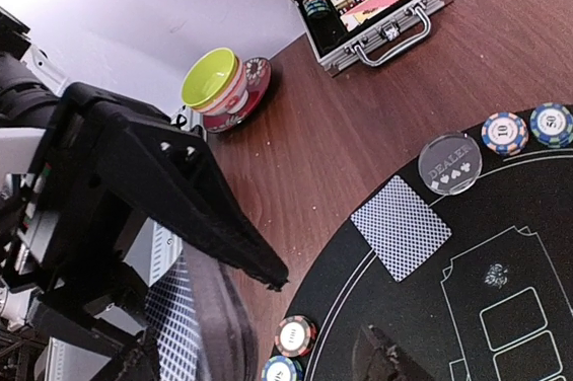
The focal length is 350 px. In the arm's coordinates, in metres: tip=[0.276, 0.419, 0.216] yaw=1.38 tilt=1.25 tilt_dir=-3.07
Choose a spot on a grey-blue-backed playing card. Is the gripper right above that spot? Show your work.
Grey-blue-backed playing card: pixel (396, 222)
Going straight down, the gripper lands at: (259, 348)
Gap right in the picture: about 0.010 m
Gap up in the picture: about 0.134 m
Picture right, in the arm's axes = (cos(yaw), sin(yaw)) = (cos(1.38), sin(1.38)) = (0.190, 0.982)
Picture up, in the arm's axes = (-sin(yaw), cos(yaw)) = (-0.982, 0.190)
Move = gap right * picture right + gap up * picture up = 0.010 * (0.190, 0.982) + 0.134 * (-0.982, 0.190) = (-0.130, 0.035) m
Goal = tip + move = (0.276, 0.419) + (-0.130, 0.035) = (0.146, 0.454) m
Length of the move = sqrt((-0.130)^2 + 0.035^2) = 0.135 m
Lined up (within 0.02 m)? 0.135 >= 0.02, so no
